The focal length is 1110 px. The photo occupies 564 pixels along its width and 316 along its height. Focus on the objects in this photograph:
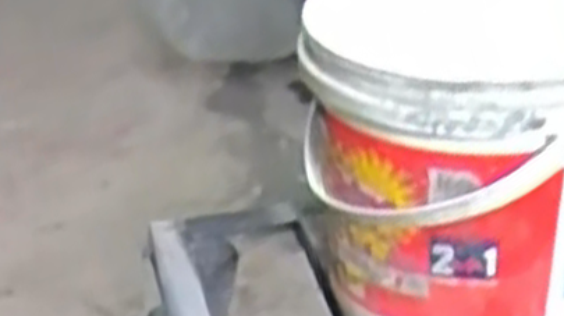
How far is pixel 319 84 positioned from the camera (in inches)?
24.03

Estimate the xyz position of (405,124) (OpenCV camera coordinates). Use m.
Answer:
(0.063, -0.017, 0.565)

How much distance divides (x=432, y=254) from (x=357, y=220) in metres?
0.046

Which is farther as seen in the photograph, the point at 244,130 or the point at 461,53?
the point at 244,130

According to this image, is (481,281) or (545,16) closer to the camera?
(481,281)

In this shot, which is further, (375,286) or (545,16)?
(545,16)

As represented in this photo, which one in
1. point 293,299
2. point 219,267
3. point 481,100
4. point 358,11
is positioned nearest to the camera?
point 481,100

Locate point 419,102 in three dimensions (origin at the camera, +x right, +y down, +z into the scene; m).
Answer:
(0.070, -0.028, 0.560)

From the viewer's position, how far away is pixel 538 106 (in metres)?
0.551

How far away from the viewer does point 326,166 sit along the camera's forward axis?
64.3cm

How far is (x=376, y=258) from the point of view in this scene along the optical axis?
631 mm

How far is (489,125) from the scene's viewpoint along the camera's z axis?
0.555 m

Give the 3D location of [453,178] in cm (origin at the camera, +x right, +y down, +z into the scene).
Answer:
(8.9, 1.1, 57.6)

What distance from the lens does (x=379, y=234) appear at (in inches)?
24.21

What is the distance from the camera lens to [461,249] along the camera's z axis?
1.964 ft

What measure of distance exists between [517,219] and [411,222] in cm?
5.6

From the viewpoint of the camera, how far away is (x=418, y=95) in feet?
1.843

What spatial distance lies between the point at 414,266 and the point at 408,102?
0.106 metres

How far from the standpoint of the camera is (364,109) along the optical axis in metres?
0.580

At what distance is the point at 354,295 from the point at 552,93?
182mm

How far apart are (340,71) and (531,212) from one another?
125 millimetres

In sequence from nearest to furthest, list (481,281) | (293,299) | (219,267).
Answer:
(481,281), (219,267), (293,299)

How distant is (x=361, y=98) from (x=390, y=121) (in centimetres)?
2.1
